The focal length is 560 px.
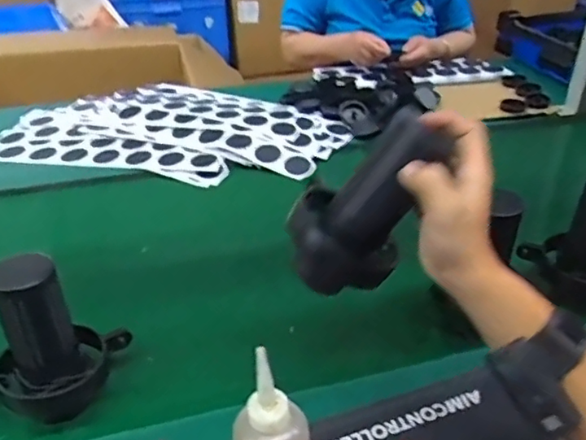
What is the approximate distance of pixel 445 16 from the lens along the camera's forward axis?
143.5 centimetres

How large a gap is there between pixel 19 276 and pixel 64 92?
4.084 feet

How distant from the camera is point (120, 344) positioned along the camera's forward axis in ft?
1.909

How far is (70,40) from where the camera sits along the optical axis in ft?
5.388

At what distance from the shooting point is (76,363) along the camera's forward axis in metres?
0.530

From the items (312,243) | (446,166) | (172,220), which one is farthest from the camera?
(172,220)

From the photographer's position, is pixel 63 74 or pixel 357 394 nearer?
pixel 357 394

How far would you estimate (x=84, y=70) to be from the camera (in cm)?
158.2

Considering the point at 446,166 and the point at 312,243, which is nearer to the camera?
the point at 446,166

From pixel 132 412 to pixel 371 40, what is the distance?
35.01 inches

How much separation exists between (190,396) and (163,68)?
3.786 feet

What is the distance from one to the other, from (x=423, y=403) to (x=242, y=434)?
0.215 meters

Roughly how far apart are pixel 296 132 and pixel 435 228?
26.16 inches

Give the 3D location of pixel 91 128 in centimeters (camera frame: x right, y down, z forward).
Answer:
(-37.2, -16.8, 107.5)

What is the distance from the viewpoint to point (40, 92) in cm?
157.6

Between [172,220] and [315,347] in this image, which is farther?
[172,220]

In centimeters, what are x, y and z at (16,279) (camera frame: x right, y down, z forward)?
(-22.8, 5.0, 47.7)

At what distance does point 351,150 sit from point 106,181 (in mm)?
430

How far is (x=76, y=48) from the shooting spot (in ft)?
5.272

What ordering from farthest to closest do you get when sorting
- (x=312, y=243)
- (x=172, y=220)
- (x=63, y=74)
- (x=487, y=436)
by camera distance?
(x=63, y=74) > (x=172, y=220) > (x=487, y=436) > (x=312, y=243)

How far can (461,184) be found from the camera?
1.283 ft

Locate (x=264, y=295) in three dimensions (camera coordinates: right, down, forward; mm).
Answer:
(-32, 88, 655)

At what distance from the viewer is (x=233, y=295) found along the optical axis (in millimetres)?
661
